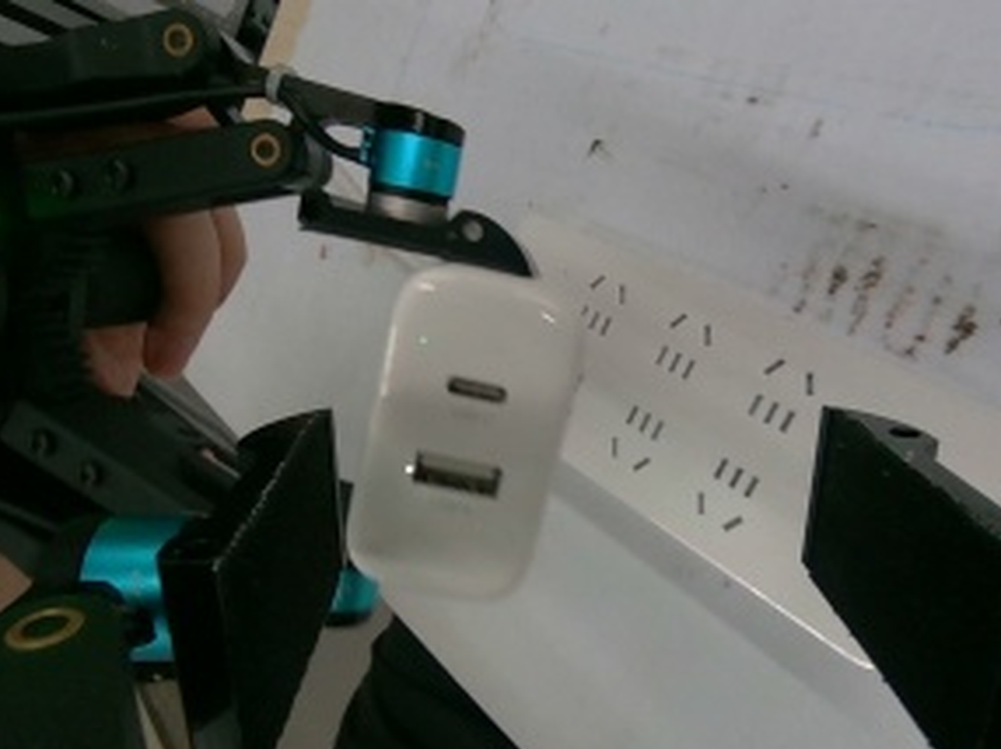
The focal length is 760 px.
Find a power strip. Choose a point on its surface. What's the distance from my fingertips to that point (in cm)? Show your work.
Where the fingertips would meet: pixel (556, 463), depth ≈ 11.2 cm
Power strip: pixel (715, 372), depth ≈ 27.1 cm
Ahead = object depth − fingertip depth = 27.1 − 11.2 = 15.9 cm
Right of the fingertips ≈ 6.9 cm
Down from the fingertips ≈ -2.3 cm
Distance = √(ahead² + right² + down²) = √(15.9² + 6.9² + (-2.3)²) = 17.5 cm
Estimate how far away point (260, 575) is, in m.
0.08
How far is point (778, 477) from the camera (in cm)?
25.1
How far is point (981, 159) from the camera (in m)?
0.25
